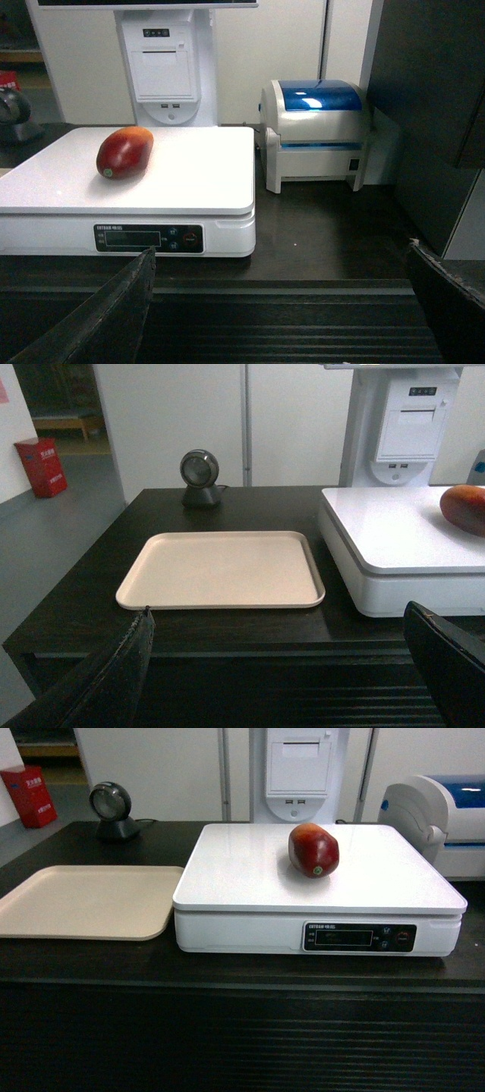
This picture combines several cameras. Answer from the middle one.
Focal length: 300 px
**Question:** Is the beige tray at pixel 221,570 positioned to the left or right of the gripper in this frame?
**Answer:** left

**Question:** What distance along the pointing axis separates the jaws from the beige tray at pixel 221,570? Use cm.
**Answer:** 34.3 cm

